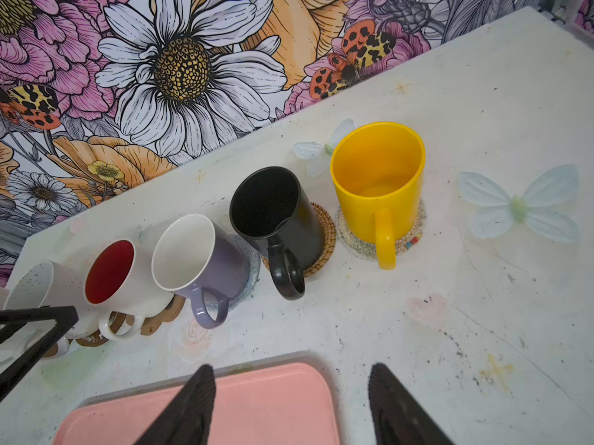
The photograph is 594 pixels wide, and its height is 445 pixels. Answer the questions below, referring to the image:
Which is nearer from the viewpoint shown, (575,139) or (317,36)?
(575,139)

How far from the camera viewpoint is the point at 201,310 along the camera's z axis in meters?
0.250

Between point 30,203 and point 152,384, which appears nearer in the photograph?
point 152,384

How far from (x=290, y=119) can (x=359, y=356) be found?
37.8 cm

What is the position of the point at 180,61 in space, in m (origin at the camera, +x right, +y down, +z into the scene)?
(-0.184, -0.235, 0.400)

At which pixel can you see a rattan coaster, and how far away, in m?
(328, 238), 0.319 m

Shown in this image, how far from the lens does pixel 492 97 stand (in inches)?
13.44

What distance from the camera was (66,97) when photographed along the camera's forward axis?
41.3cm

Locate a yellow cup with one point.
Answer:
(377, 181)

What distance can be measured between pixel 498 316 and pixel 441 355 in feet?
0.199

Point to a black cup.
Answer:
[273, 208]

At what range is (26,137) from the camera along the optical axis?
1.491 ft

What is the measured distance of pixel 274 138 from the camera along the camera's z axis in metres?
0.457

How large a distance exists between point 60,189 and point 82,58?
0.326 metres

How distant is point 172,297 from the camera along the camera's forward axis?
0.357 metres

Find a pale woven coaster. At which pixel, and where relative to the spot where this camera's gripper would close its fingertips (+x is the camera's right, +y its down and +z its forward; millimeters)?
[411, 240], offset (131, -35, 192)

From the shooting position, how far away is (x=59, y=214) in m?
0.615

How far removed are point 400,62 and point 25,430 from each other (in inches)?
32.29

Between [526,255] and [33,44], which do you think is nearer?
[526,255]

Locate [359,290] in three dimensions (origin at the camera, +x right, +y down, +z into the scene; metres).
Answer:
(0.070, 0.073, 0.281)

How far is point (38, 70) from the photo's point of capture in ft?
1.244
